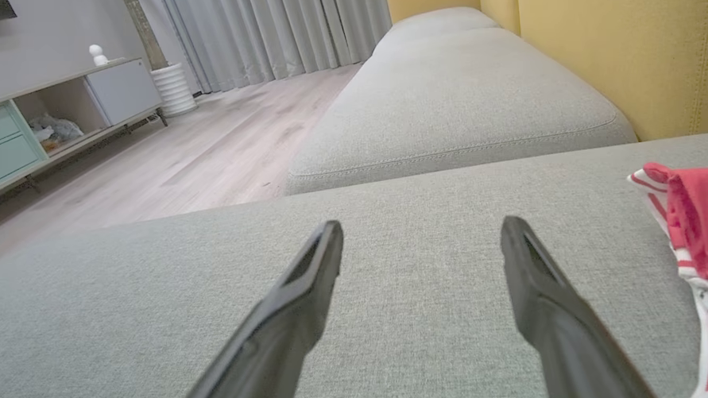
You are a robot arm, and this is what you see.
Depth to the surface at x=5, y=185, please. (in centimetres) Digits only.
198
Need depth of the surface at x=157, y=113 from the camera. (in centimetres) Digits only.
304
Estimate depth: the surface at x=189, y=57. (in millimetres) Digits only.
3887
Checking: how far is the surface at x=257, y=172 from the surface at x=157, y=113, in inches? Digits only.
70
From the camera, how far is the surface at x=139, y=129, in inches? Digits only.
126
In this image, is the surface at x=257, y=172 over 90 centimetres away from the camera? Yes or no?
yes
